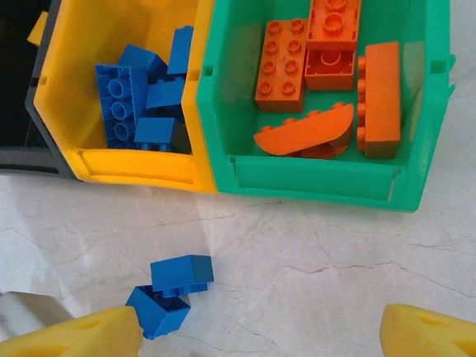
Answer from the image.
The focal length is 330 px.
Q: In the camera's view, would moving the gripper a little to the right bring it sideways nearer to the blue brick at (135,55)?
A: No
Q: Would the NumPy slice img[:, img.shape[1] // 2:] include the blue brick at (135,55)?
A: No
